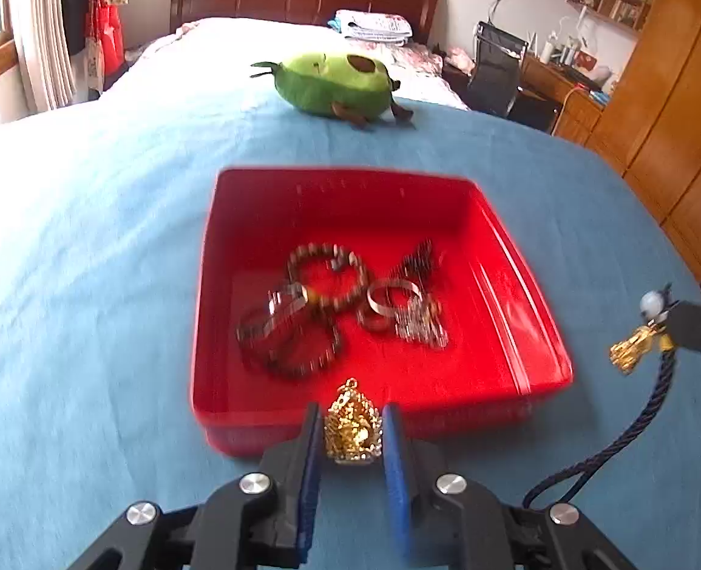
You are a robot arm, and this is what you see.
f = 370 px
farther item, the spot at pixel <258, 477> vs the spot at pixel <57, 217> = the spot at pixel <57, 217>
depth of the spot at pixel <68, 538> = 15.0 cm
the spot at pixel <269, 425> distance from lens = 18.0 cm
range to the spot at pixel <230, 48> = 167.3 cm
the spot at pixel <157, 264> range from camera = 30.8 cm
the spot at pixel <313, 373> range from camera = 26.8 cm
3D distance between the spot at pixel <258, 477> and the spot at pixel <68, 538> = 21.9 cm
